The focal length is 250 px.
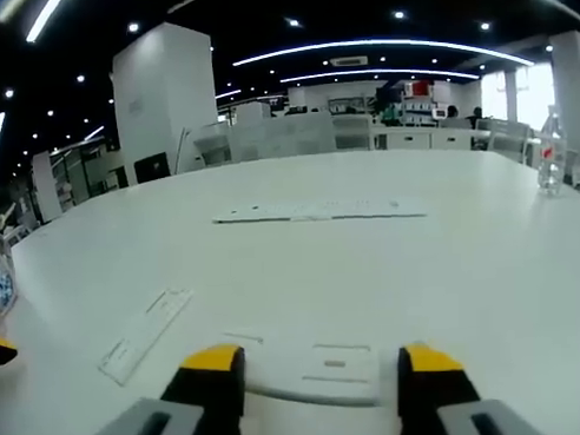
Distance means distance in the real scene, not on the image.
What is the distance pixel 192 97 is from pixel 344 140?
201.7 cm

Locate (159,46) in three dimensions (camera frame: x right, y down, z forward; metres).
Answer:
(-1.529, -1.927, 2.023)

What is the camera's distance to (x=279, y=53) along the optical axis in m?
4.11

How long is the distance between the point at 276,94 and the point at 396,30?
3041 mm

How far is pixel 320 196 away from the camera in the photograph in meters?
0.41

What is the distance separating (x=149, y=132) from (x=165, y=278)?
2.88 metres

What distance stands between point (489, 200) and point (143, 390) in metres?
0.46

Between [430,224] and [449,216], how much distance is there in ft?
0.13

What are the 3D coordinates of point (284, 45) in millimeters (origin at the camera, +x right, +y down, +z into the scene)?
(-201, -3311, 3946)

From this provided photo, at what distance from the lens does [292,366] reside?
0.12 m

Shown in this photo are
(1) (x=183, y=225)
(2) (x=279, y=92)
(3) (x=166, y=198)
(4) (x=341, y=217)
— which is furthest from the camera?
(2) (x=279, y=92)

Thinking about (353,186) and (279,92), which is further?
(279,92)

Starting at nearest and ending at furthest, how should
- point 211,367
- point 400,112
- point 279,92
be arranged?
1. point 211,367
2. point 400,112
3. point 279,92

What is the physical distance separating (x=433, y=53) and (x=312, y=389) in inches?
250.02

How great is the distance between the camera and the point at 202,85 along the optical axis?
109.12 inches

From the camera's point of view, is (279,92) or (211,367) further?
(279,92)

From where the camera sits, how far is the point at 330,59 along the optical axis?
4947mm

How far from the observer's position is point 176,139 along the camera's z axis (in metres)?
2.47

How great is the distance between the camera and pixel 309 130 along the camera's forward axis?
3.405 feet

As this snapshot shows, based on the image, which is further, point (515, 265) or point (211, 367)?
point (515, 265)

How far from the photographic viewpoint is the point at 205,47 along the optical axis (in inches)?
105.73

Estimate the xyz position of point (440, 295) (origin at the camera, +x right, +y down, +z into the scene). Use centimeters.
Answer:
(10.9, 5.7, 15.1)

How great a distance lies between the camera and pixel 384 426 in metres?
0.08
